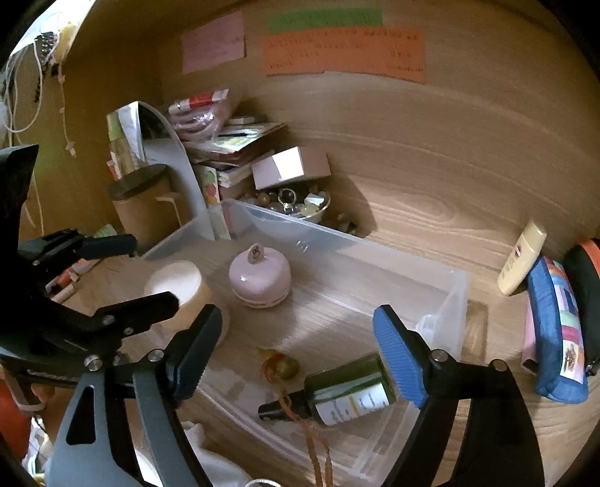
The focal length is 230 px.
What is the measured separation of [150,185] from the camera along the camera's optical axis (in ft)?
0.77

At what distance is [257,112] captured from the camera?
0.961 feet

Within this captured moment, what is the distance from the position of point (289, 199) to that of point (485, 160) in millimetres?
240

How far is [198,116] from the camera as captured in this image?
0.780ft

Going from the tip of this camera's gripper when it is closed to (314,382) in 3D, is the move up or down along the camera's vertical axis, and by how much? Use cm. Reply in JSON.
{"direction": "down", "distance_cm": 4.7}

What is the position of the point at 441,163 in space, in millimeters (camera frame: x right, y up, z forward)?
(168, 99, 216)

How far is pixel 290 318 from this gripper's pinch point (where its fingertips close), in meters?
0.09

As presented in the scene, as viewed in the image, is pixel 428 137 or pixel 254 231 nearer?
pixel 428 137

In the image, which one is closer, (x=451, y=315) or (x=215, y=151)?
(x=451, y=315)

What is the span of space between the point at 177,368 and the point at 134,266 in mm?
292

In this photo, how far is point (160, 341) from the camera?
19.2cm

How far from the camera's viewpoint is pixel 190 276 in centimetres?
16.9

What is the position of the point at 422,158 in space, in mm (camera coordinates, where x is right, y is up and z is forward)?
(147, 106, 226)

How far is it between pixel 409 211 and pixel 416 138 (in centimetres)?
9.7

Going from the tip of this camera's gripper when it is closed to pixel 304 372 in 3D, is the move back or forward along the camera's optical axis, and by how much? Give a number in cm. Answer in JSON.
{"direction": "forward", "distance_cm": 4.3}

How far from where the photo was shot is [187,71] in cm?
28.6

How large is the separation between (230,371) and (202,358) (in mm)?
114

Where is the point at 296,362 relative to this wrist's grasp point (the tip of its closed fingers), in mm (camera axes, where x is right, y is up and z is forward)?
(-1, -50, 33)

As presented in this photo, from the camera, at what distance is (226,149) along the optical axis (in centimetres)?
22.4

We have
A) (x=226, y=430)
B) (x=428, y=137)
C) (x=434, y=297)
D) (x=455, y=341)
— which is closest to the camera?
(x=455, y=341)

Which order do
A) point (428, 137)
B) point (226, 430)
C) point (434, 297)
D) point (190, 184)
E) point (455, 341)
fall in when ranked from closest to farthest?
point (455, 341), point (226, 430), point (434, 297), point (428, 137), point (190, 184)

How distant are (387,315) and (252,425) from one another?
135 millimetres

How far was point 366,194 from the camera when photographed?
291 mm

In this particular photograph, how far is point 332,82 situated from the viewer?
0.22 m

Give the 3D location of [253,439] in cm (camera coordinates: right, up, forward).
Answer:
(-3.2, -14.3, 12.8)

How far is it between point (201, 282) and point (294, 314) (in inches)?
3.78

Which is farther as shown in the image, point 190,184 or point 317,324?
point 190,184
